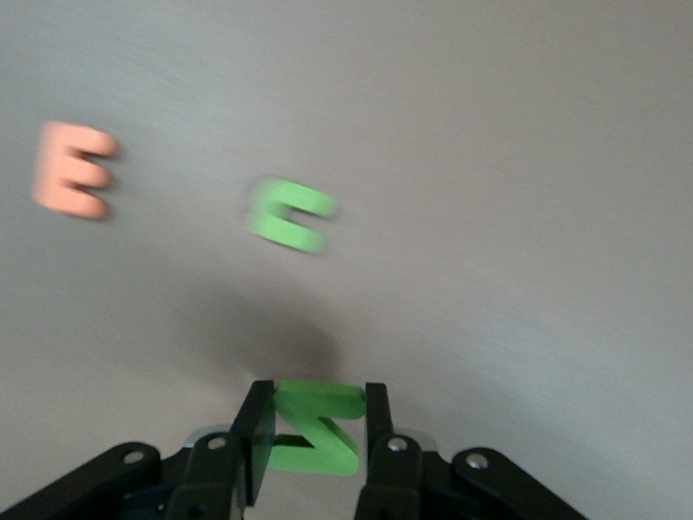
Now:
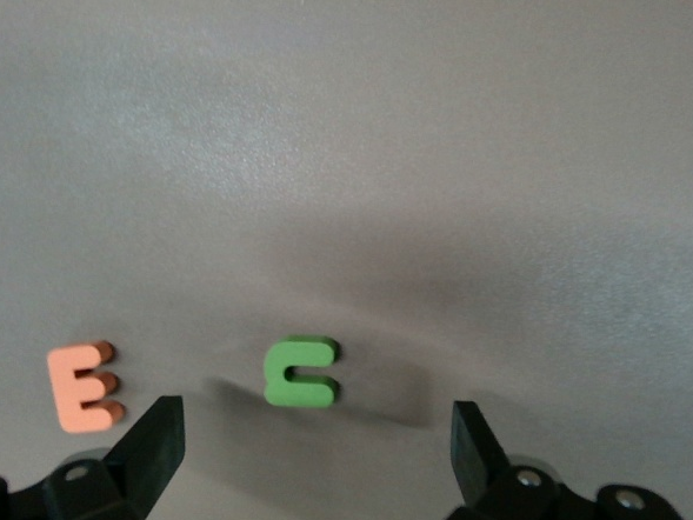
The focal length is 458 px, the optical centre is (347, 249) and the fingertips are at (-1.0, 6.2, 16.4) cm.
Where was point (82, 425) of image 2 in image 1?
[62, 203]
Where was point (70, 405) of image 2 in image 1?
[57, 180]
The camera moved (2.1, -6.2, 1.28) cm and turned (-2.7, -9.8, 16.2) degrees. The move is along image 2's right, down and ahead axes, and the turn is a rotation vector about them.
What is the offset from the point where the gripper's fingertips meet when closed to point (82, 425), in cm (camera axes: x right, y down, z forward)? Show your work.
Same point in image 1: (62, 203)
Lens distortion: small
Without the rotation = (62, 203) rotated by (2.7, 9.8, -16.2) degrees = (156, 251)
Parallax in y = 251 - 425 = -174 px
Pixels from centre = 251 - 249 = 2 px
Depth = (focal length * move down - pixels from centre * move ahead) / parallax = (458 * (-6.2) - 2 * 1.28) / (-174) = (-2839.6 - 2.56) / (-174) = -2842.16 / (-174) = 16.3 cm
Right of the camera = (x - centre x) * depth / focal length = (82 - 347) * 16.3 / 458 = -9.4 cm
Down from the camera = (y - centre y) * depth / focal length = (425 - 249) * 16.3 / 458 = 6.3 cm
Offset = (right, down, depth) - fingertips = (-9.4, 6.3, 16.3) - (-1.0, 6.2, 16.4) = (-8.4, 0.1, -0.1) cm
If I closed now, would that point be between the fingertips? no
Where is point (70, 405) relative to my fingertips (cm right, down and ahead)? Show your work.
Same point in image 1: (57, 180)
Lens distortion: small
Without the rotation = (57, 180) rotated by (2.7, 9.8, -16.2) degrees = (146, 232)
Parallax in y = 232 - 405 = -173 px
Pixels from centre = 232 - 249 = -17 px
Depth = (focal length * move down - pixels from centre * move ahead) / parallax = (458 * (-6.2) - (-17) * 1.28) / (-173) = (-2839.6 - (-21.76)) / (-173) = -2817.84 / (-173) = 16.3 cm
Right of the camera = (x - centre x) * depth / focal length = (70 - 347) * 16.3 / 458 = -9.9 cm
Down from the camera = (y - centre y) * depth / focal length = (405 - 249) * 16.3 / 458 = 5.6 cm
Offset = (right, down, depth) - fingertips = (-9.9, 5.6, 16.3) - (-1.0, 6.2, 16.4) = (-8.9, -0.6, -0.1) cm
If I closed now, would that point be between the fingertips? no
